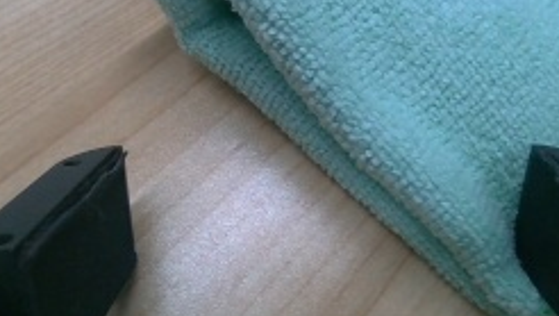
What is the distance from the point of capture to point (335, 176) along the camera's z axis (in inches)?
4.28

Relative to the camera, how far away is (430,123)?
0.10 metres

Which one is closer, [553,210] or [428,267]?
[553,210]

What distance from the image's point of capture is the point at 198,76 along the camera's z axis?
122 mm

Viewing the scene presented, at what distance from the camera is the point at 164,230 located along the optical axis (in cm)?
10.4

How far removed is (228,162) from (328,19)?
0.124 feet

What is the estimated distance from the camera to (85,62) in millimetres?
122

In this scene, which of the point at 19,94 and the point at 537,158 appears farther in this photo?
the point at 19,94

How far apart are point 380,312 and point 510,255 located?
0.089ft

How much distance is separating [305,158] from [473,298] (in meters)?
0.05

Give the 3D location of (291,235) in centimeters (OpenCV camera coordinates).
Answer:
(0.3, 1.6, 10.4)

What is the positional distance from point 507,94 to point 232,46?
0.06 metres

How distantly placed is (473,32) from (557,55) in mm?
20

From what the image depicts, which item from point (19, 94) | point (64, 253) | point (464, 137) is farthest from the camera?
point (19, 94)

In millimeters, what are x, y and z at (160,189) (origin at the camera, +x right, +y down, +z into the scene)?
(-26, 7, 108)

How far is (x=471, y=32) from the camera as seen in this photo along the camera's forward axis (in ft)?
0.34

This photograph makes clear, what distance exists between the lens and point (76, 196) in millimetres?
75

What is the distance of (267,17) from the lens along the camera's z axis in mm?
94

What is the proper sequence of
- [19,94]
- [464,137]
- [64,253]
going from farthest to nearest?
1. [19,94]
2. [464,137]
3. [64,253]

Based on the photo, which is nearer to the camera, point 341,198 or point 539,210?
point 539,210

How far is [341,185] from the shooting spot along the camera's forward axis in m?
0.11

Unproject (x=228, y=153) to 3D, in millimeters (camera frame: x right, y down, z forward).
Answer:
(-11, -1, 112)

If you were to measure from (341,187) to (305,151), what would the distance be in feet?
0.04
